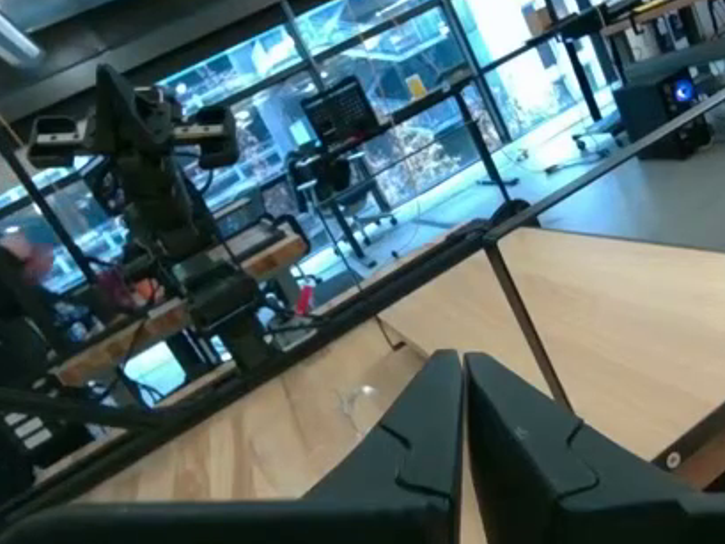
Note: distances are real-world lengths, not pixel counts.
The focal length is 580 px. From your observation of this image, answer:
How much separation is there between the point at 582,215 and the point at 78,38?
12.467 ft

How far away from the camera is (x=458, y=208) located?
463.9 cm

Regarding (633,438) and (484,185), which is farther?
(484,185)

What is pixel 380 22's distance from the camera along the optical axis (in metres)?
4.46

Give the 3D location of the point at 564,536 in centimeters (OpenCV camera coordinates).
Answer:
(2.1, 2.8, 5.8)

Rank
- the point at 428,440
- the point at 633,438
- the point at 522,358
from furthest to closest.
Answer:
the point at 522,358
the point at 633,438
the point at 428,440

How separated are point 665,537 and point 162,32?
16.457 feet

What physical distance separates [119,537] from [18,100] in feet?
17.23

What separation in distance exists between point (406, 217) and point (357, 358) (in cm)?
412.7

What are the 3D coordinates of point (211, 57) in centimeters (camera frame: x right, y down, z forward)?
(-113.0, -163.2, 452.5)

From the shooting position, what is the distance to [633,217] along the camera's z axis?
289.6cm

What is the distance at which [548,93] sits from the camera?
4477 mm

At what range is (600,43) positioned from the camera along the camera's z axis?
390.7cm

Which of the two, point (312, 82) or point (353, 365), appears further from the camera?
point (312, 82)

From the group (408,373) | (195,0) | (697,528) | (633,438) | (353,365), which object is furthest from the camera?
(195,0)

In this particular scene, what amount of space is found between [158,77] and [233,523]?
4994 millimetres

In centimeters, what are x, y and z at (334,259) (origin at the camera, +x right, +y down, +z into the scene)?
(-21.6, -10.1, 475.6)

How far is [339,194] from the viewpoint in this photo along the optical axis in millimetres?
4652

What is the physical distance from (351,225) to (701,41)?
2.77 m

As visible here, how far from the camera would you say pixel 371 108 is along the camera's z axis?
4.34 m

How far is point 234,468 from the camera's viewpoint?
1.907ft

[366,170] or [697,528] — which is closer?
[697,528]

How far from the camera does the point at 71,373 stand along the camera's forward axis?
5.474 ft
